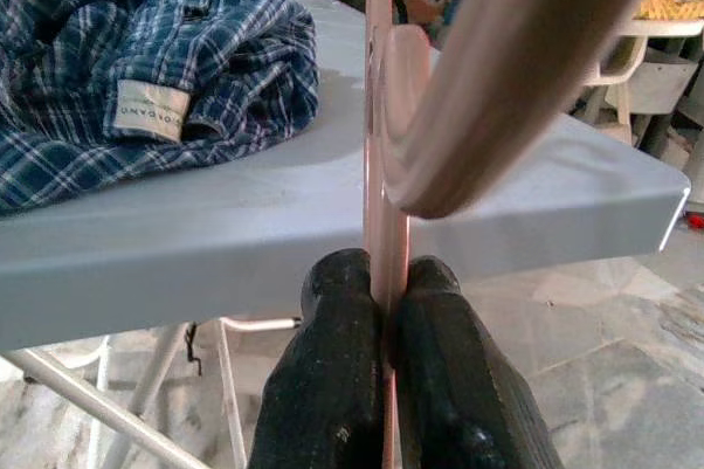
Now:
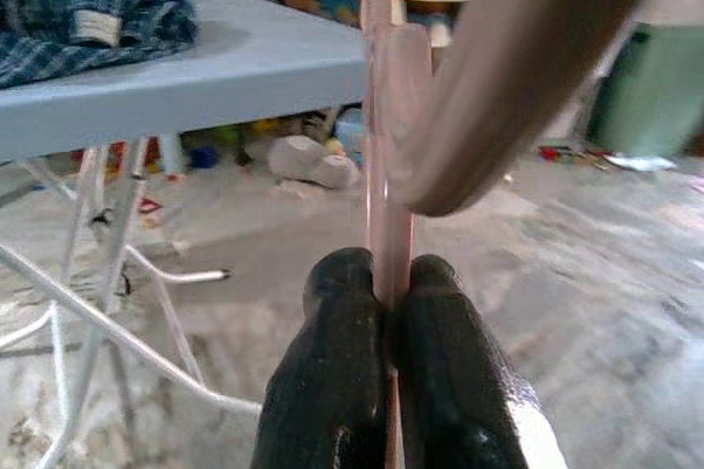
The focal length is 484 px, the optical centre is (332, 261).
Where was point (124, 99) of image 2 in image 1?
[166, 266]
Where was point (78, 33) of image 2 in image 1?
[118, 121]
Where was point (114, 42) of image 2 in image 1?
[174, 135]
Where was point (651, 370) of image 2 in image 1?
out of view
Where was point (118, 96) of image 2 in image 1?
[156, 260]
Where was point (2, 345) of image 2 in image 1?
[51, 371]
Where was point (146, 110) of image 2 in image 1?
[206, 281]
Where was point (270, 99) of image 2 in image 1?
hidden
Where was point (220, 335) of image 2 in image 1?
hidden
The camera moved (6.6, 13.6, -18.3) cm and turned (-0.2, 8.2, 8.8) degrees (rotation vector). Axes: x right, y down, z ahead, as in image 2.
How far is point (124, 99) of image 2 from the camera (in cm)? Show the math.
In image 1: (166, 266)
Lens distortion: small
Corrected for the turn = (166, 266) rotated by (0.2, -8.2, -8.8) degrees = (87, 297)
Shift in y = 297 - 99 = 198 px
Pixels from centre = 297 - 261 = 36 px
Depth = (focal length * move down - pixels from centre * move ahead) / shift = (484 * 13.6 - 36 * (-18.3)) / 198 = (6582.4 - (-658.8)) / 198 = 7241.2 / 198 = 36.6 cm
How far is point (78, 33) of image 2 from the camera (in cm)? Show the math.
In image 1: (118, 121)
Lens distortion: small
Corrected for the turn = (118, 121) rotated by (0.2, -8.2, -8.8) degrees = (7, 150)
Shift in y = 150 - 33 = 117 px
Pixels from centre = 150 - 261 = -111 px
Depth = (focal length * move down - pixels from centre * move ahead) / shift = (484 * 13.6 - (-111) * (-18.3)) / 117 = (6582.4 - 2031.3) / 117 = 4551.1 / 117 = 38.9 cm
